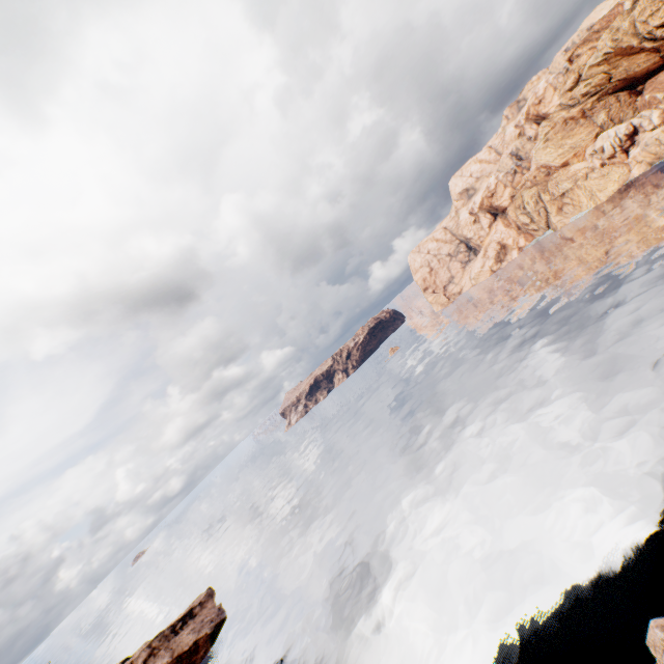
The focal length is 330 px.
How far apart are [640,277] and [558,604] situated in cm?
4813

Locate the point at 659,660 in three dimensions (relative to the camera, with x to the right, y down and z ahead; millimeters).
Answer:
(17639, 17695, 17891)

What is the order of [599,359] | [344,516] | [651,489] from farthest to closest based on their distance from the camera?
1. [344,516]
2. [599,359]
3. [651,489]

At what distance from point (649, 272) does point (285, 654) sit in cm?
7253

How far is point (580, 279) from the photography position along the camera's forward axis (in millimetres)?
64438

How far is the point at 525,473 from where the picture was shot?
36188mm

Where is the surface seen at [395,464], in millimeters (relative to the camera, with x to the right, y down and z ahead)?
(11645, 24143, 60594)

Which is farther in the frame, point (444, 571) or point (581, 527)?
point (444, 571)

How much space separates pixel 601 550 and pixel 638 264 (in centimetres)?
4871

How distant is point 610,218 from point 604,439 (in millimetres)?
71809

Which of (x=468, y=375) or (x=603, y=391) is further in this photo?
(x=468, y=375)

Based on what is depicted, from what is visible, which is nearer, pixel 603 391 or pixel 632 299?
pixel 603 391

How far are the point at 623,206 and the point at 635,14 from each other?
4216cm

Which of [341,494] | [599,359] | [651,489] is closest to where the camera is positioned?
[651,489]

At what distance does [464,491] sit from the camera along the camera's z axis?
41188 millimetres

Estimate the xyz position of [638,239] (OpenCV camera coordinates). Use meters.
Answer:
(55.32, -16.76, 59.91)

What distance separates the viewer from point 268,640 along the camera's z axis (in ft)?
154

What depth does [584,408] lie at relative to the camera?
37.3m

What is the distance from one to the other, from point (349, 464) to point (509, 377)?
41.9m

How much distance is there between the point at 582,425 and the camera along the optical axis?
35.5 meters

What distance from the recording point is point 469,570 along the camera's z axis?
31.9 meters

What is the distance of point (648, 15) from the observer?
7225cm

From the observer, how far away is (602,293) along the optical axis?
178ft
